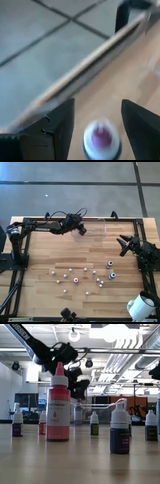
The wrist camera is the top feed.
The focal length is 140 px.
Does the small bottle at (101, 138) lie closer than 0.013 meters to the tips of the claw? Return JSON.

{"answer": false}

